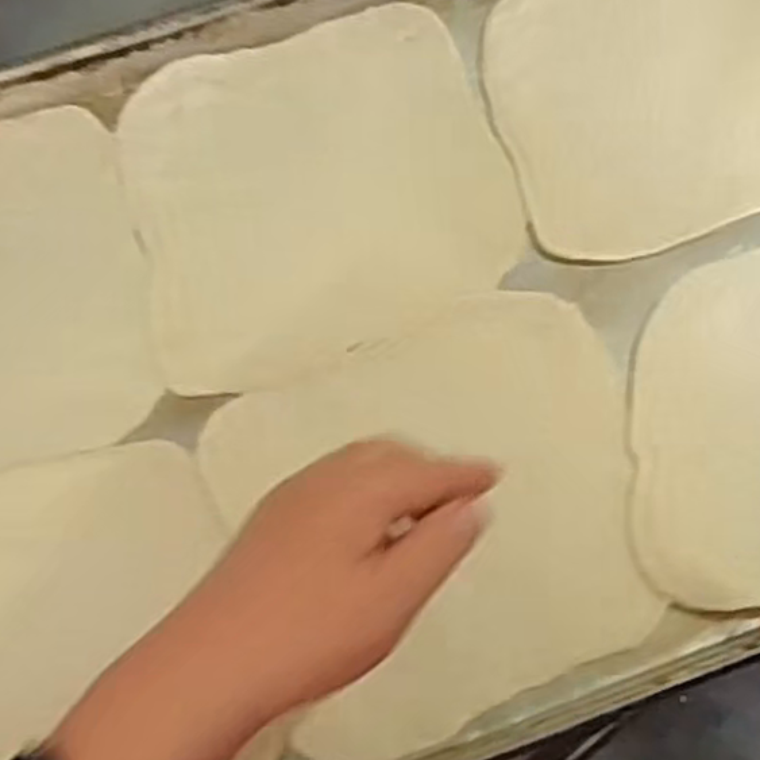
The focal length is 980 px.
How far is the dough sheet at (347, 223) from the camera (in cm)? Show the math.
Endpoints: (142, 255), (505, 154)
Physical size ≈ 19.4 cm
Size in the image = √((505 - 142)² + (255 - 154)²) = 377 px
Depth = focal length × physical size / size in the image = 980 × 19.4 / 377 = 50.4 cm
